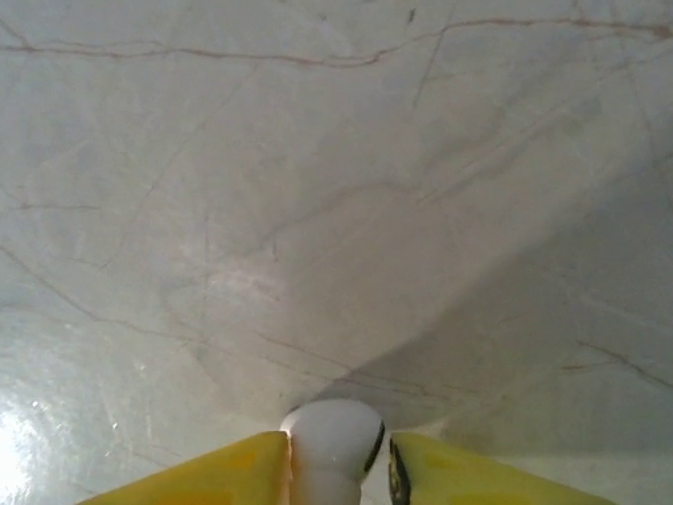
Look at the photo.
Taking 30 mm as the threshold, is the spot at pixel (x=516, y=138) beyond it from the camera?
Yes.
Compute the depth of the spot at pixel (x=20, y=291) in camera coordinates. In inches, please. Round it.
Roughly 4 in.
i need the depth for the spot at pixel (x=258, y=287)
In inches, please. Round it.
Roughly 4 in.
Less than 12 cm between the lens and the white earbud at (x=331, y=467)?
Yes.
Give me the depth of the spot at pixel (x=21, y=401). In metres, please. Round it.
Roughly 0.12 m.
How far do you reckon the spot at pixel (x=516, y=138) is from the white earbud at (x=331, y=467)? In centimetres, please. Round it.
Roughly 6 cm.
